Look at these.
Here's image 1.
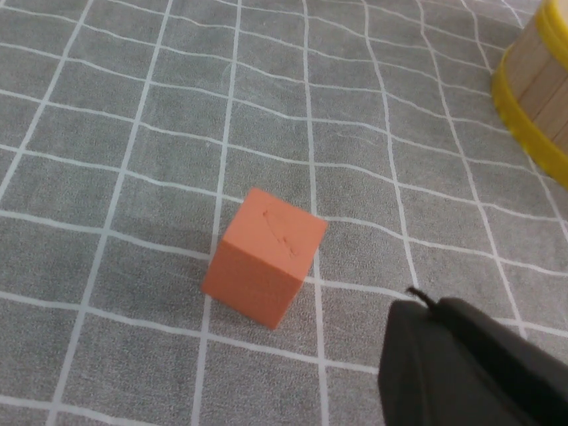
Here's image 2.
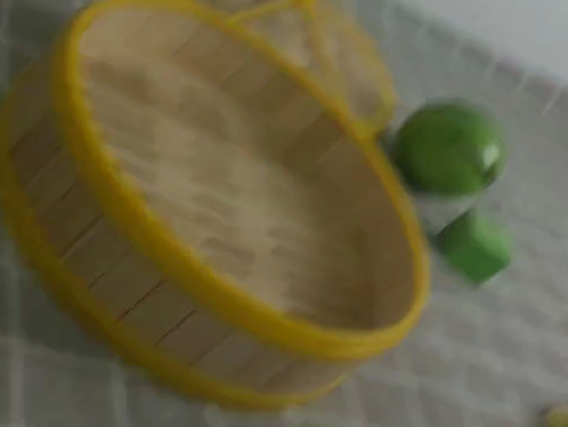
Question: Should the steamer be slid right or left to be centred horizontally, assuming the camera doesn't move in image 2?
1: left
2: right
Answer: 2

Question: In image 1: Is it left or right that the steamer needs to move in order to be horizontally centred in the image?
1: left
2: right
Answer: 1

